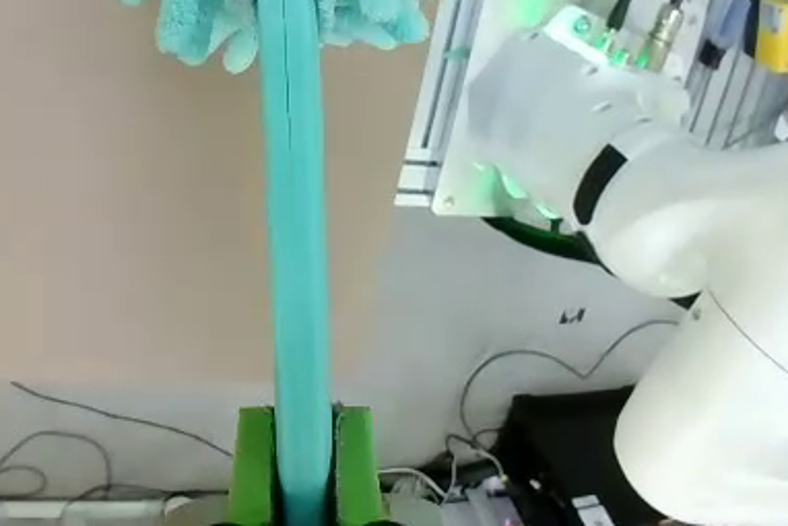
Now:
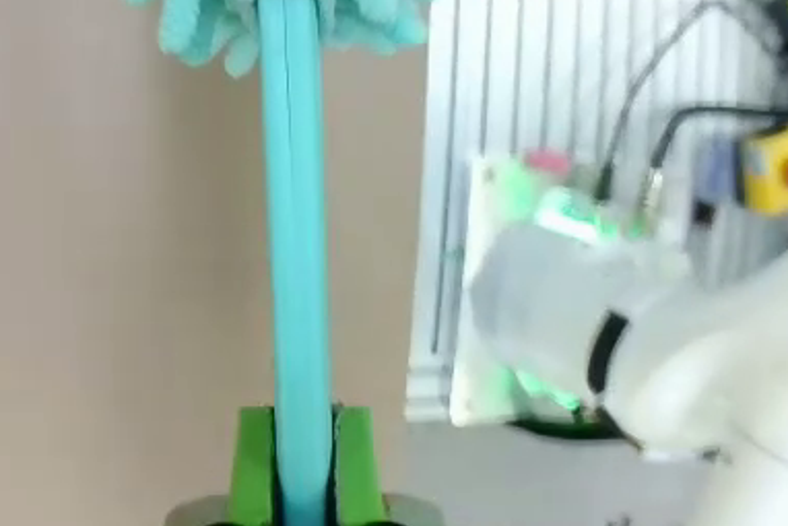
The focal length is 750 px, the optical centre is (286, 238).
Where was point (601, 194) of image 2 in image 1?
[614, 19]
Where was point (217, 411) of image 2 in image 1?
[211, 196]
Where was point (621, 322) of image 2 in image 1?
[618, 160]
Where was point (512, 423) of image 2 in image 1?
[490, 222]
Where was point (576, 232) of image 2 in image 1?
[584, 51]
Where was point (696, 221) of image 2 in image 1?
[702, 60]
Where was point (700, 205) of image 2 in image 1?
[709, 45]
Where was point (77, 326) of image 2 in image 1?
[77, 107]
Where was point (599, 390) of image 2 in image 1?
[584, 222]
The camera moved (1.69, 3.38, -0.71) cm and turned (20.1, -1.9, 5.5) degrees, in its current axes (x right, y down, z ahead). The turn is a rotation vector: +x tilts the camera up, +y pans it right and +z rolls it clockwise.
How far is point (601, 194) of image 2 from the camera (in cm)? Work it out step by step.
Same point in image 1: (614, 19)
Lens distortion: too large to triangulate
Estimated depth: about 60.0 cm
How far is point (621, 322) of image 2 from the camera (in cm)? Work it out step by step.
Same point in image 1: (618, 160)
Lens distortion: too large to triangulate
Estimated depth: about 46.5 cm
